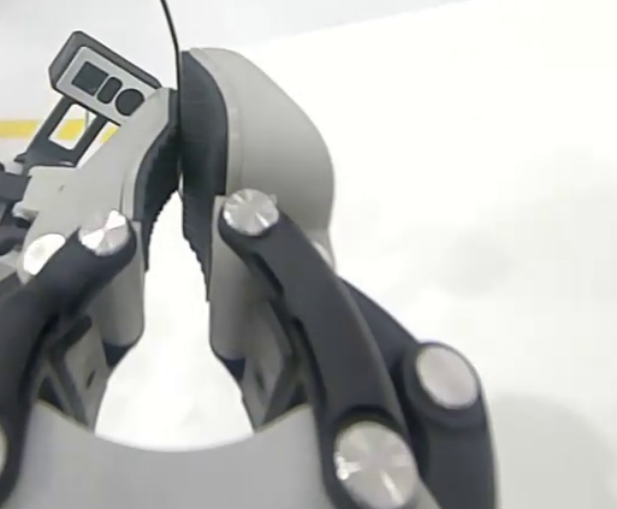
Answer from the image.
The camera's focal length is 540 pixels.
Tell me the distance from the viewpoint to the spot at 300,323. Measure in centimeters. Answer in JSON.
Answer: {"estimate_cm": 7.9}
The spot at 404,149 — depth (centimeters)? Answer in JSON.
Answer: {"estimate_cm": 44.9}
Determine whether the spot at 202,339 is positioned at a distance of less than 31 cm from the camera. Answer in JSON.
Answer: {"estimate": false}
